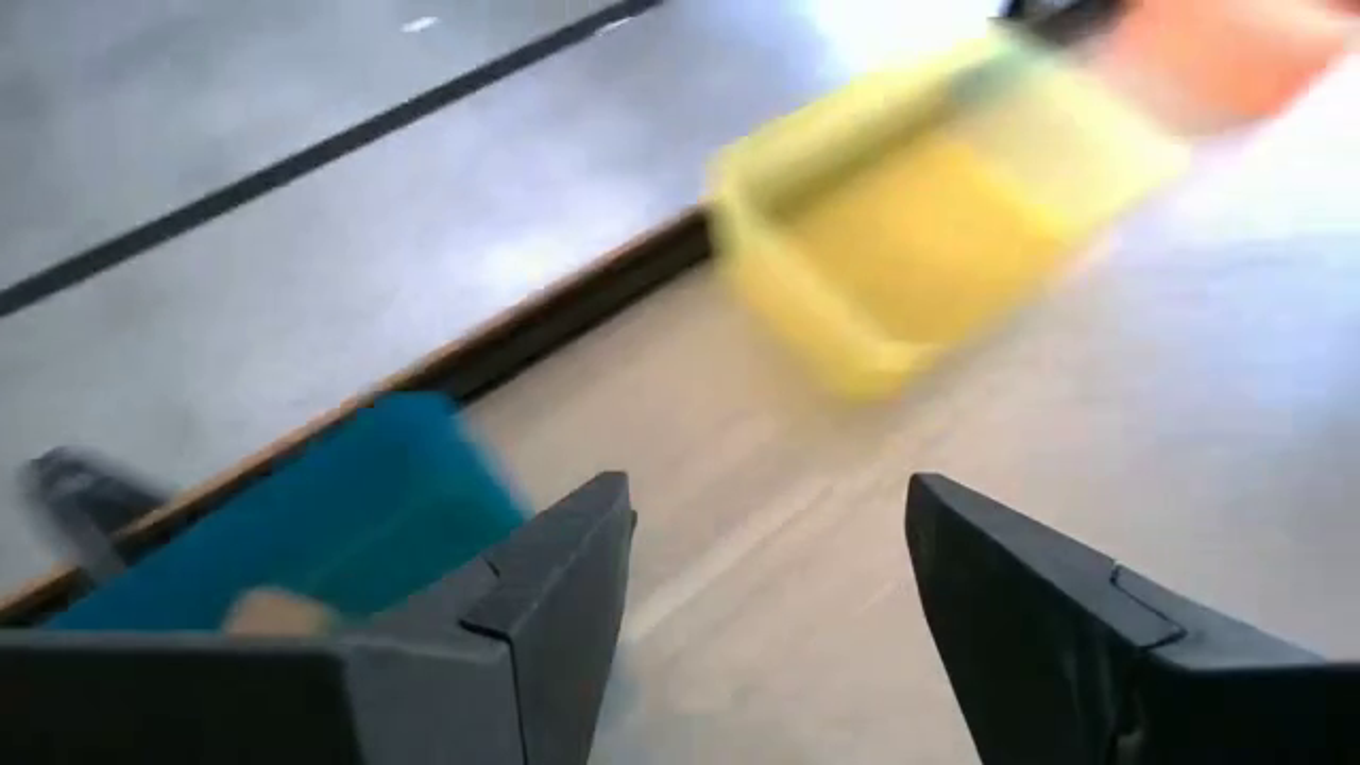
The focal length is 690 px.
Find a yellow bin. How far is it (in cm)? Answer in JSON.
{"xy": [908, 200], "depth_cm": 37.1}
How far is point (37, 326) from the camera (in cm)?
124.6
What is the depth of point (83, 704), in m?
0.037
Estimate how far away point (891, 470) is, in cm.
30.3
